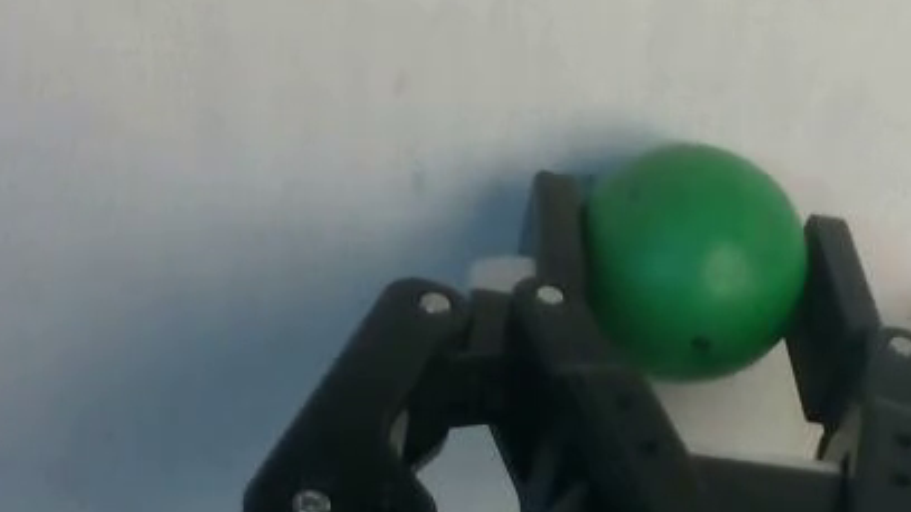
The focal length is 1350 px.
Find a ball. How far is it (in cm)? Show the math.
Position in the image: (695, 256)
Endpoints: (688, 143), (705, 379)
Size in pixels = √((705 − 688)² + (379 − 143)²) = 237 px
Real size ≈ 4.1 cm
Depth = focal length × real size / size in pixels = 1350 × 4.1 / 237 = 23.4 cm
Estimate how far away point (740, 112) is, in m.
0.261
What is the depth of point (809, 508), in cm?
15.4
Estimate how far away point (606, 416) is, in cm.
15.6
